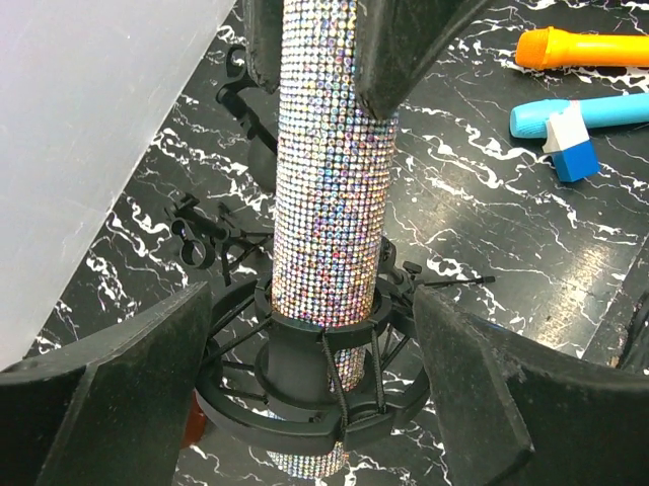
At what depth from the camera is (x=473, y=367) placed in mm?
92

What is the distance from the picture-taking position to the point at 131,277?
640 mm

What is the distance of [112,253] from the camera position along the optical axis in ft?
2.166

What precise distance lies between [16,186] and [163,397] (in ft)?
1.934

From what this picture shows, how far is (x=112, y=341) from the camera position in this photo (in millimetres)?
89

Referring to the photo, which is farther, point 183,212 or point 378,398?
point 183,212

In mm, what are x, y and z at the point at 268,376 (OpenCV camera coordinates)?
(-18, 48, 147)

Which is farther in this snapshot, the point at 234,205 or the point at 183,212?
the point at 234,205

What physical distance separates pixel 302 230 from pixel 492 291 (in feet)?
1.401

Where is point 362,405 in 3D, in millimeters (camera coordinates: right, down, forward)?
(15, 52, 129)

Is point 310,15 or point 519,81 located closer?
point 310,15

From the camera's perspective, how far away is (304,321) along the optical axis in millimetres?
137

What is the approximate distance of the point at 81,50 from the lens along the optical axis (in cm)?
52.9

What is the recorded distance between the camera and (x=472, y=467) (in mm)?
92

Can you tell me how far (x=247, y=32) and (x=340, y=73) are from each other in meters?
0.046

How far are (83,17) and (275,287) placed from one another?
0.563 meters

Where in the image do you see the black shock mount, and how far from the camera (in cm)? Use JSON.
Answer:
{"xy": [304, 405], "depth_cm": 13.8}

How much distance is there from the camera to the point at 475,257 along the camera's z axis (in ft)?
1.642
